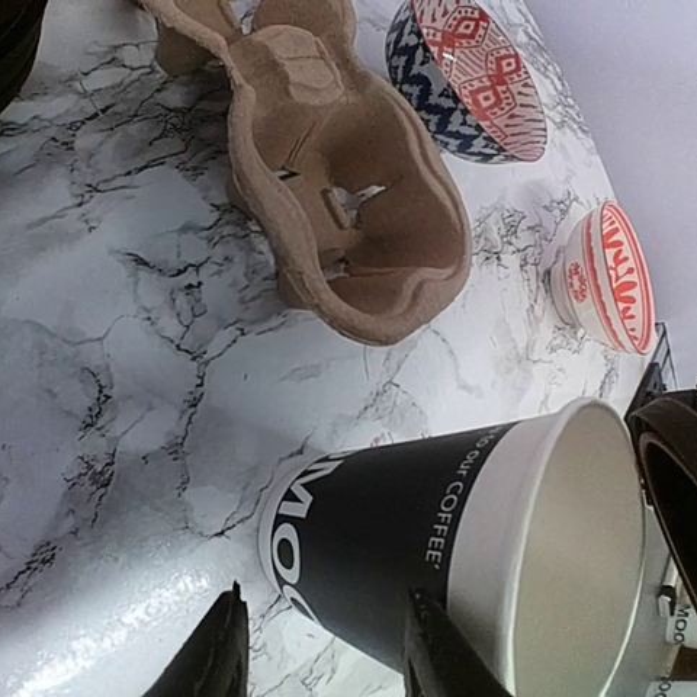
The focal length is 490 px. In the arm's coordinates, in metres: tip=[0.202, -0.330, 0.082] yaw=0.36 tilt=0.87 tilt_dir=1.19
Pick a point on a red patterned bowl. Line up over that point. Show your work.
Red patterned bowl: pixel (600, 283)
Spot straight below the gripper: (187, 551)
Gap right in the image ≈ 0.243 m
Gap up in the image ≈ 0.128 m
Image right, in the arm's axes = (cos(yaw), sin(yaw)) = (cos(0.36), sin(0.36)) = (0.936, 0.352)
Image up, in the arm's axes = (-sin(yaw), cos(yaw)) = (-0.352, 0.936)
Move = gap right × image right + gap up × image up = 0.243 × (0.936, 0.352) + 0.128 × (-0.352, 0.936) = (0.182, 0.205) m
Goal = tip + move = (0.202, -0.330) + (0.182, 0.205) = (0.384, -0.125) m
Length of the move = √(0.182² + 0.205²) = 0.274 m
Lined up to begin with (within 0.02 m)? 0.274 ≥ 0.02, so no
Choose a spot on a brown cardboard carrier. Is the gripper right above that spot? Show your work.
Brown cardboard carrier: pixel (320, 129)
Spot straight below the gripper: (187, 551)
Gap right in the image ≈ 0.041 m
Gap up in the image ≈ 0.159 m
Image right, in the arm's axes = (cos(yaw), sin(yaw)) = (cos(0.36), sin(0.36)) = (0.936, 0.352)
Image up, in the arm's axes = (-sin(yaw), cos(yaw)) = (-0.352, 0.936)
Move = gap right × image right + gap up × image up = 0.041 × (0.936, 0.352) + 0.159 × (-0.352, 0.936) = (-0.018, 0.163) m
Goal = tip + move = (0.202, -0.330) + (-0.018, 0.163) = (0.184, -0.167) m
Length of the move = √((-0.018)² + 0.163²) = 0.164 m
Lined up (within 0.02 m)? 0.164 ≥ 0.02, so no
